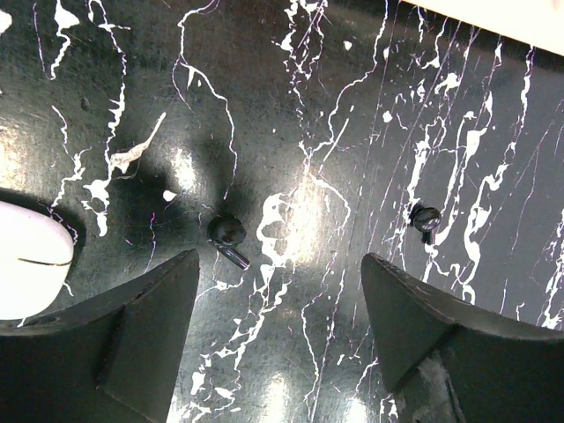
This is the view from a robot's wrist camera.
1. does the point at 132,403 exceed 0.04 m in distance from the camera
Write 1 for yes and 0 for no.
1
2. Could you estimate how far the point at 493,277 is from the camera?
roughly 0.292 m
3. Which object has the greater depth, the point at 501,126 or the point at 511,33?
the point at 501,126
4. camera to the point at 108,137 distance pls
roughly 0.153 m
5. At what distance from the camera does the point at 427,226 appear?
roughly 0.232 m
